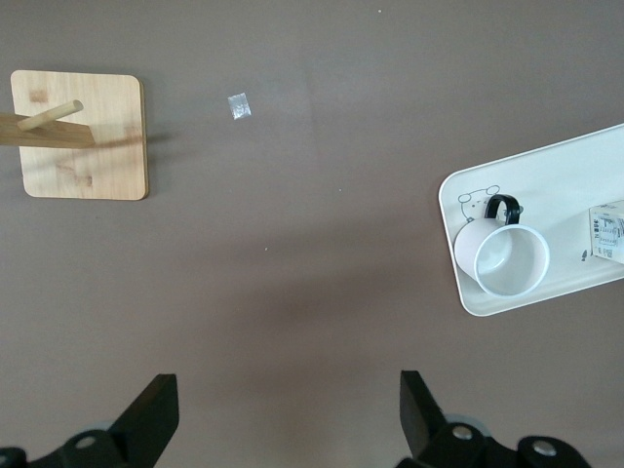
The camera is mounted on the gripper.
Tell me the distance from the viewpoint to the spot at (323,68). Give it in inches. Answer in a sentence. Along the camera's viewing axis, the spot at (323,68) is 19.1 in out.
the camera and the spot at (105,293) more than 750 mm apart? no
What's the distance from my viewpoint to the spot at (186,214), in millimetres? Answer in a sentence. The range from the camera to the spot at (186,214) is 520 mm.
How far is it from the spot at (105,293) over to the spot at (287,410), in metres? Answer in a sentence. As the crow flies, the spot at (105,293) to the spot at (287,410) is 0.323 m.
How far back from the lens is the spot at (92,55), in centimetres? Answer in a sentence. From the viewpoint of this photo, the spot at (92,55) is 47.6 cm away.
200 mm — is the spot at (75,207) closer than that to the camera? no
